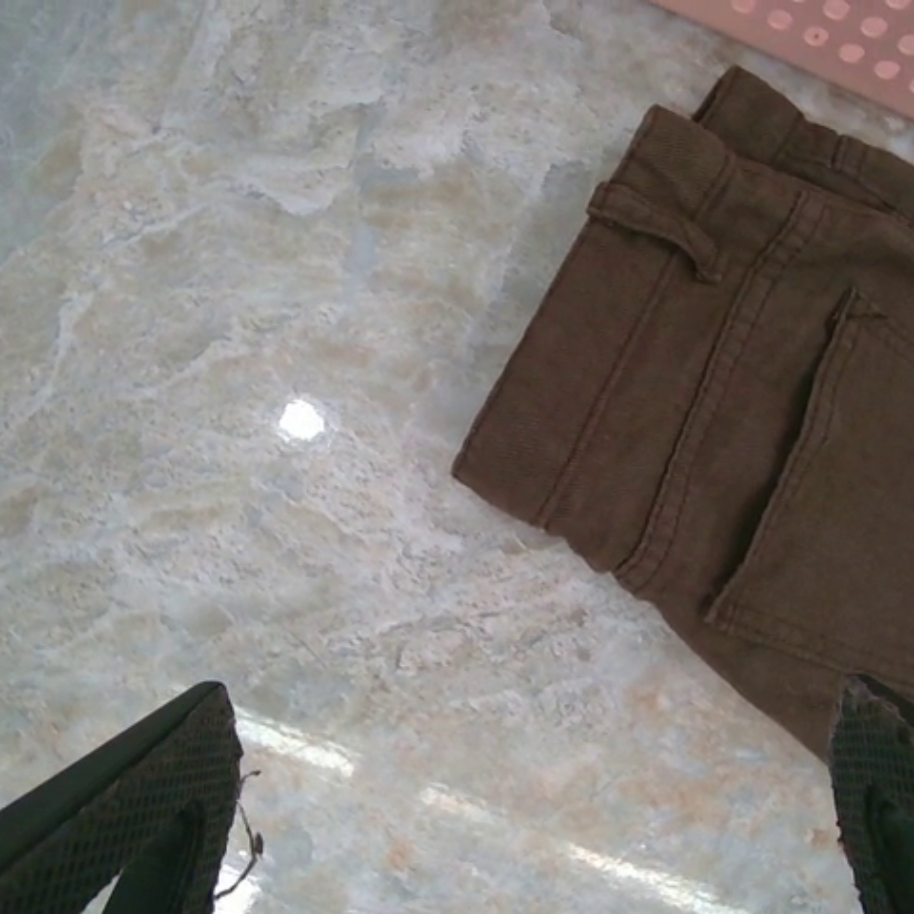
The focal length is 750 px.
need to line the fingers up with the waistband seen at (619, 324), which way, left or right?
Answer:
I'm going with right.
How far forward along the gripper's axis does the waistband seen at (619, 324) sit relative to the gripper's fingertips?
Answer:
Around 6.6 inches to go.
